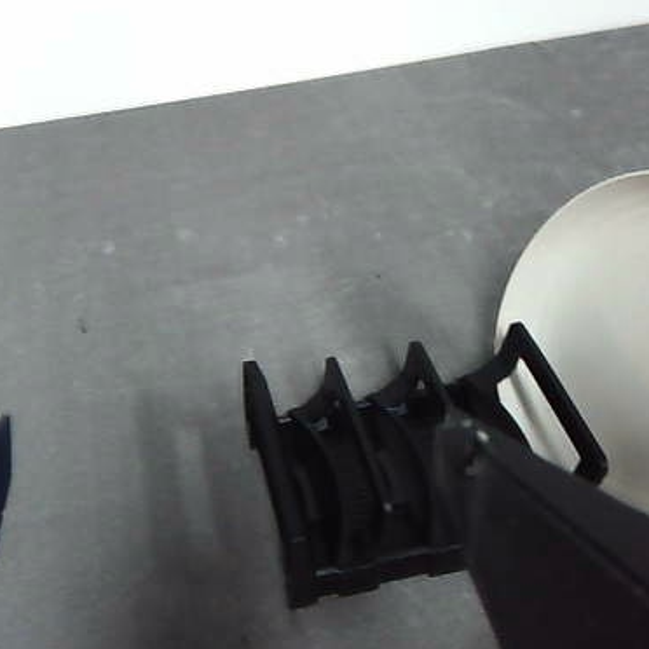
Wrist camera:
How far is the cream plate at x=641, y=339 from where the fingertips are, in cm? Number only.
41.4
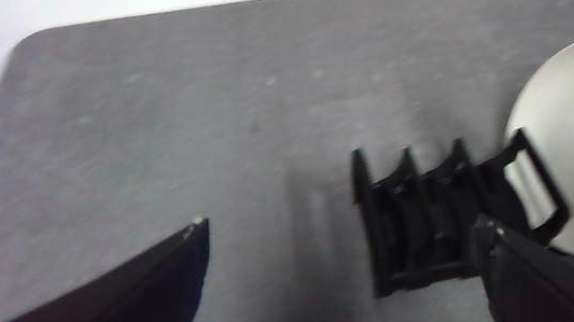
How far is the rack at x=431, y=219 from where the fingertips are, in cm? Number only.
37.1
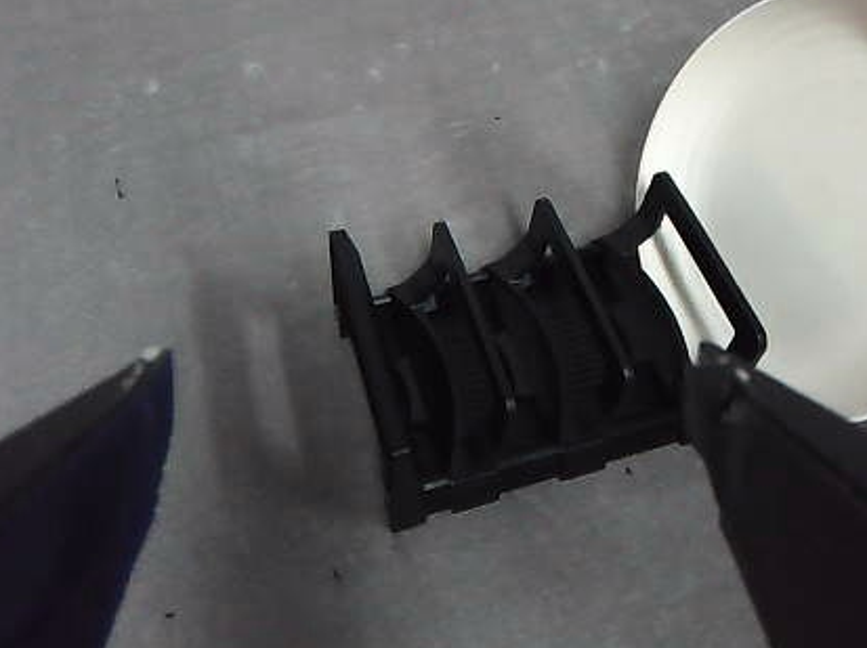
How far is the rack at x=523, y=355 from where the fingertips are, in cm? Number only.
36.2
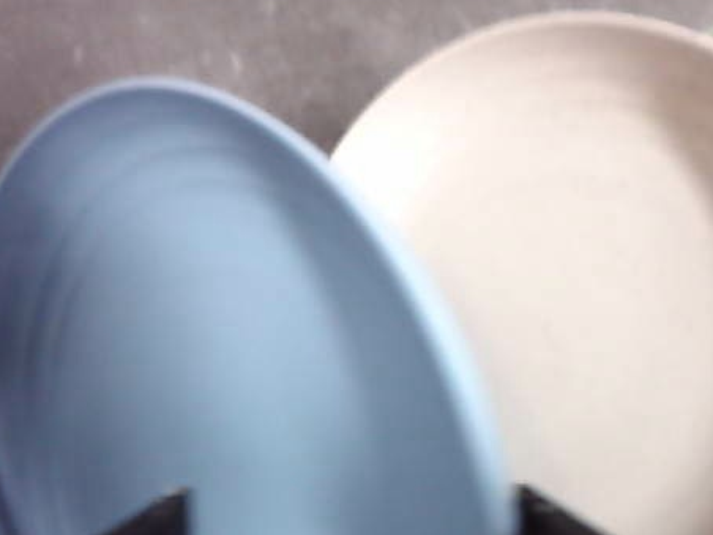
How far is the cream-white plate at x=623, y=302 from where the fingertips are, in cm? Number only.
13.2
